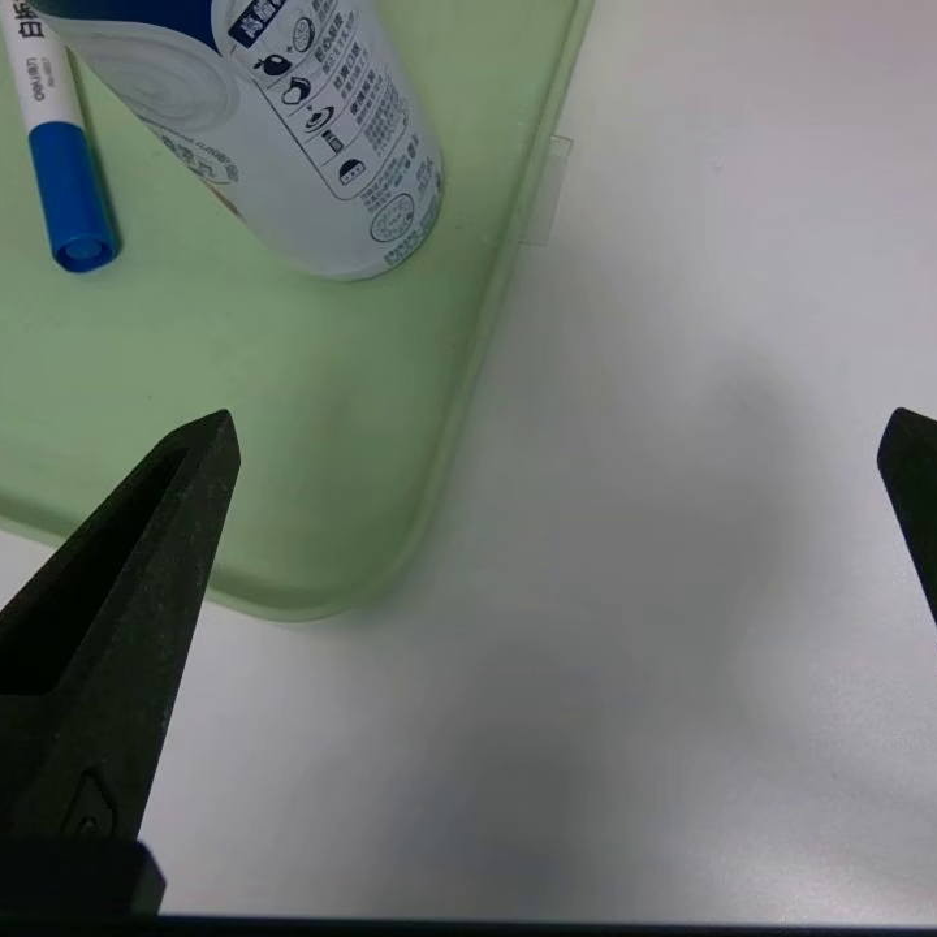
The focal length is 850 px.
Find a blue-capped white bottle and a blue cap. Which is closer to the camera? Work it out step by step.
Blue-capped white bottle: pixel (264, 86), depth ≈ 14.0 cm
Blue cap: pixel (68, 184), depth ≈ 22.5 cm
Depths: 14.0 < 22.5
Closer: blue-capped white bottle
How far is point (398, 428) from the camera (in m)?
0.21
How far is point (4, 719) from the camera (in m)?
0.07
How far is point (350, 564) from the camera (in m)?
0.21
